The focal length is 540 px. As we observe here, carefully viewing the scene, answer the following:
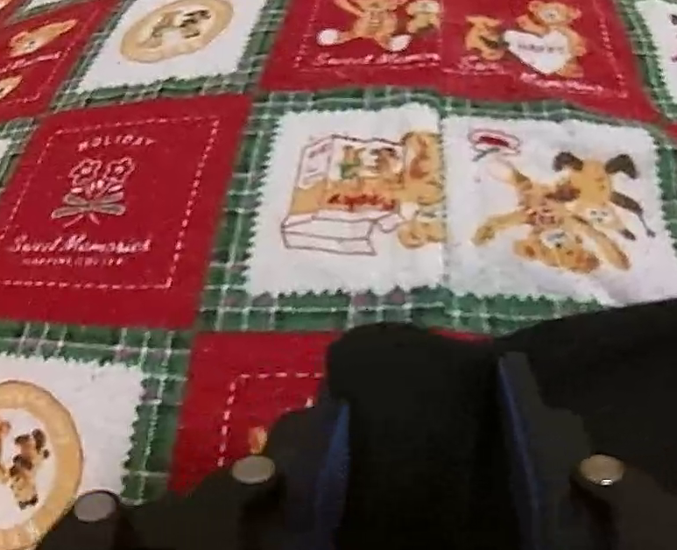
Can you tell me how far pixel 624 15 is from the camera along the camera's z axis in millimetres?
193

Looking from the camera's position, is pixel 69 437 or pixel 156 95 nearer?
pixel 69 437

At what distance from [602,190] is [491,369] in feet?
0.24

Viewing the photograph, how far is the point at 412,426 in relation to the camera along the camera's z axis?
0.379 ft

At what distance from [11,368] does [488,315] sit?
0.455ft

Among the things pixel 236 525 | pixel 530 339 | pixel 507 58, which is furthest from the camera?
pixel 507 58

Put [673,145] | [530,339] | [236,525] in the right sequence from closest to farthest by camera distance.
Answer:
[236,525]
[530,339]
[673,145]

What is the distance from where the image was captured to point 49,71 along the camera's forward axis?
8.51 inches

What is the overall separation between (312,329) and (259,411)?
25 millimetres

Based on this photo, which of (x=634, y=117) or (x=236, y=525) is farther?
(x=634, y=117)

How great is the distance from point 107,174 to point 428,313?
0.394 ft

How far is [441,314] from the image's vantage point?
0.14 metres

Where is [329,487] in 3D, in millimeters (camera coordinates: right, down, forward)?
(-2, 36, 87)

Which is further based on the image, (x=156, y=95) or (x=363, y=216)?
(x=156, y=95)

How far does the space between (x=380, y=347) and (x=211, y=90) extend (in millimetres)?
123

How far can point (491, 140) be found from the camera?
0.537 feet

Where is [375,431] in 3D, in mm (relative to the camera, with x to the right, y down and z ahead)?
(7, 35, 115)

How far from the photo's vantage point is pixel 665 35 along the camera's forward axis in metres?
0.18

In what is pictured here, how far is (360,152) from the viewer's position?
16.6cm

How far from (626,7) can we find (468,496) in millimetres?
217

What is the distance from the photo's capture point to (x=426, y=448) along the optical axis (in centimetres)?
11.3

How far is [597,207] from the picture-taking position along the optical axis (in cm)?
14.5

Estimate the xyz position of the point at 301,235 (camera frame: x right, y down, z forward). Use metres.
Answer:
(-0.011, -0.011, 0.152)
